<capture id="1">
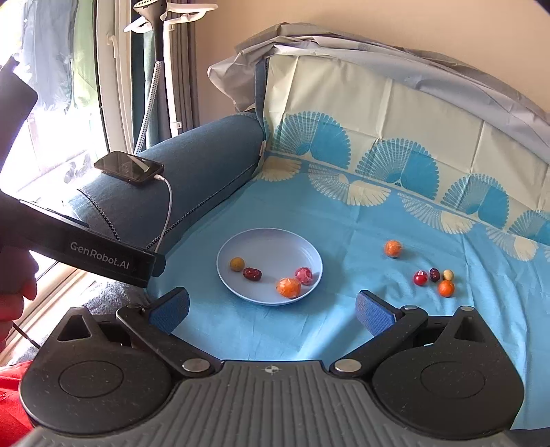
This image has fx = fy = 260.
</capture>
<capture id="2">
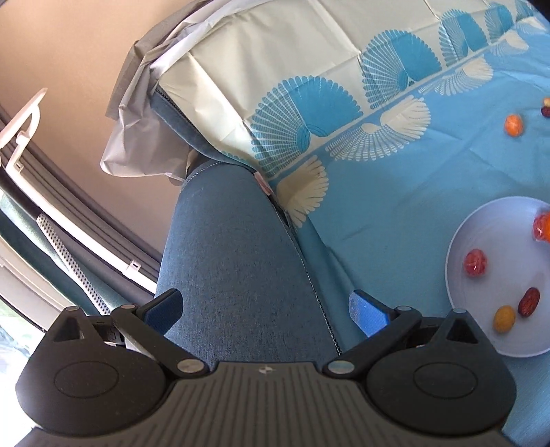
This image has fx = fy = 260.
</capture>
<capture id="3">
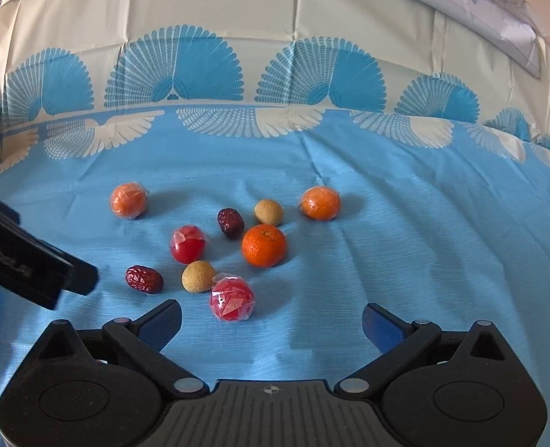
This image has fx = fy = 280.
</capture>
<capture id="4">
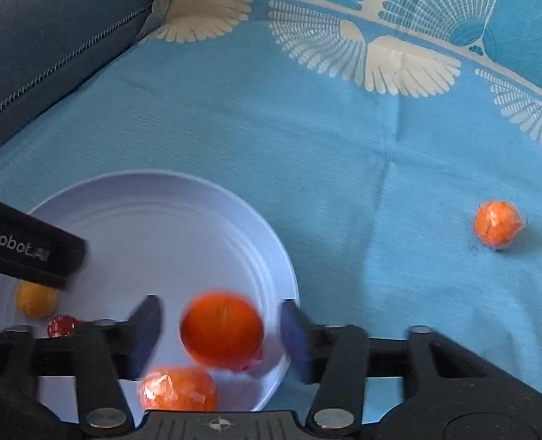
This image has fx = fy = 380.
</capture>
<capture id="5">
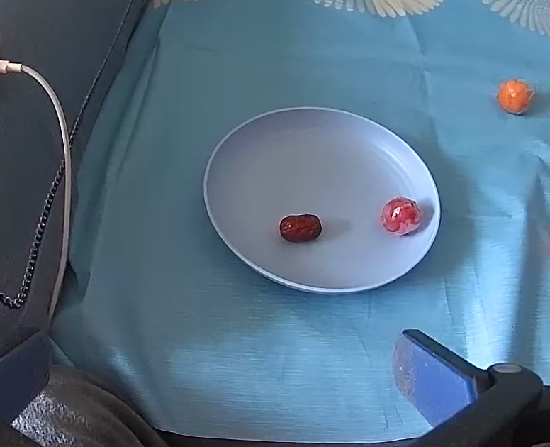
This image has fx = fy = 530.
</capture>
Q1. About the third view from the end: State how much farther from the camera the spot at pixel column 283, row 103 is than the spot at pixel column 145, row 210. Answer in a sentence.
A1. My estimate is 23.0 centimetres.

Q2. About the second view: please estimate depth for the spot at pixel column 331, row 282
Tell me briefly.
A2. Looks like 34.2 centimetres.

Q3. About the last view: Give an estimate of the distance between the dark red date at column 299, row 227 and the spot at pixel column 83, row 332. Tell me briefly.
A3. Around 17.8 centimetres, point to point.

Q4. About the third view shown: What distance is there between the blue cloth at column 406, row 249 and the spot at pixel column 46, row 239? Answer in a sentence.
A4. They're about 37.4 centimetres apart.

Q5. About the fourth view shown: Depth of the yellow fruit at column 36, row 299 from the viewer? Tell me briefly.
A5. Depth: 19.3 centimetres.

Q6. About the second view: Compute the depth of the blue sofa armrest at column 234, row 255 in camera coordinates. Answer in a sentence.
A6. That's 27.4 centimetres.

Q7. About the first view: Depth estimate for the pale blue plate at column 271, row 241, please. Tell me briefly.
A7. About 53.2 centimetres from the camera.

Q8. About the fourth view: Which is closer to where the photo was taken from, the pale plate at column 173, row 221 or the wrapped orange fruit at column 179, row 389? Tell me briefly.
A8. the wrapped orange fruit

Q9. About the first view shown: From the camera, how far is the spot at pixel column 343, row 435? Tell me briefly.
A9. Roughly 3.5 centimetres from the viewpoint.

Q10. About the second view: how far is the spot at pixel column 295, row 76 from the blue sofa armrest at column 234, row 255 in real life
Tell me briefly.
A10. Roughly 39.9 centimetres in a straight line.

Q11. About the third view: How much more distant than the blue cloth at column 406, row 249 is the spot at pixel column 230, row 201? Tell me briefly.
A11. Roughly 4.5 centimetres.

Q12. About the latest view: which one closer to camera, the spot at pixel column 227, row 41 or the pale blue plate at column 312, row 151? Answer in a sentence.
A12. The pale blue plate at column 312, row 151 is the nearer one.

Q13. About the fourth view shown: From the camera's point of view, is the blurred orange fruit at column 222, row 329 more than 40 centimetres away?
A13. no

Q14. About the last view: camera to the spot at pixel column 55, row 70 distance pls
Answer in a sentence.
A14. It's roughly 38.8 centimetres from the lens.

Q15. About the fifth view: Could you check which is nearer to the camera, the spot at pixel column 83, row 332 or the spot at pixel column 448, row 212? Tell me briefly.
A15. The spot at pixel column 83, row 332, it seems.

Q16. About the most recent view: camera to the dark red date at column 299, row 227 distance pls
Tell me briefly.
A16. 40.5 centimetres.

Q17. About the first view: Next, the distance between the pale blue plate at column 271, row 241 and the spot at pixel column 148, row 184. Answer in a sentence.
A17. I get 27.1 centimetres.

